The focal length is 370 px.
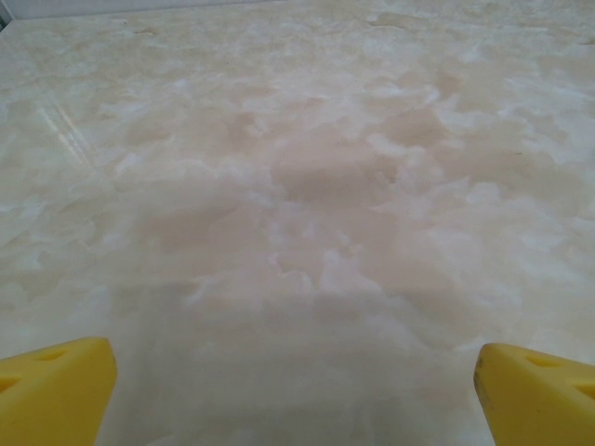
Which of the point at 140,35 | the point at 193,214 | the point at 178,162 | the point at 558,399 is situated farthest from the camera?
the point at 140,35

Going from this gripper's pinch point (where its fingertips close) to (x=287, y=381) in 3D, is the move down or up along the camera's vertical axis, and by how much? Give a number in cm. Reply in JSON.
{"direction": "down", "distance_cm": 2.6}

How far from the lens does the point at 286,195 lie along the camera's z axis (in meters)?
0.201

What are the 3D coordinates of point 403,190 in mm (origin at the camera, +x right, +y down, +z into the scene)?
(61, -20, 198)

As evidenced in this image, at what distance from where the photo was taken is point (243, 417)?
0.136 metres

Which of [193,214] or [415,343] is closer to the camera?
[415,343]

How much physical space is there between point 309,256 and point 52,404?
0.394 feet

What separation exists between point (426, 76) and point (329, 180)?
12.4cm

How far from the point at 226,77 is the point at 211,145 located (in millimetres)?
78

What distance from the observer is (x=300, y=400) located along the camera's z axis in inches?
5.43

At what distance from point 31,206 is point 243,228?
0.417ft

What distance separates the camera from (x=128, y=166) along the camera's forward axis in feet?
0.734

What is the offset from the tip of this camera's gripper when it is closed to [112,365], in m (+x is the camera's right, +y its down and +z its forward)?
(-0.047, 0.002, 0.000)

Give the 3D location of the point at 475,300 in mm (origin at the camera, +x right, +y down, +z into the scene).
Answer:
(80, 32, 157)

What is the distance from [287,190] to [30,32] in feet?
1.098

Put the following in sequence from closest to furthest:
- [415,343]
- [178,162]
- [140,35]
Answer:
[415,343]
[178,162]
[140,35]

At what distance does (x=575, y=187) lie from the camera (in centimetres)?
19.1

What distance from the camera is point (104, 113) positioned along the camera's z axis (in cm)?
25.9

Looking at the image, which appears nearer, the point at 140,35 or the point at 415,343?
the point at 415,343

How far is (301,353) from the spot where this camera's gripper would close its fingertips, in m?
0.058

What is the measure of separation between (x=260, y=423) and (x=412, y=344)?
0.219 feet

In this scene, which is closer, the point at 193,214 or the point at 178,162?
the point at 193,214

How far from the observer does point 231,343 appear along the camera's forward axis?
15.3 centimetres

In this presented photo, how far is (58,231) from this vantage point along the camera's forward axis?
196 mm

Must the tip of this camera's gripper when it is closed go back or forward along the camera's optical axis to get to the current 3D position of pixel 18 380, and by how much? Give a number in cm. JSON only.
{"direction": "back", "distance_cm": 2.5}

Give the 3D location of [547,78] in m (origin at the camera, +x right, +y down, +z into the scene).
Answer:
(0.177, -0.102, 0.250)

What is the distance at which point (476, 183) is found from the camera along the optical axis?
19.7 centimetres
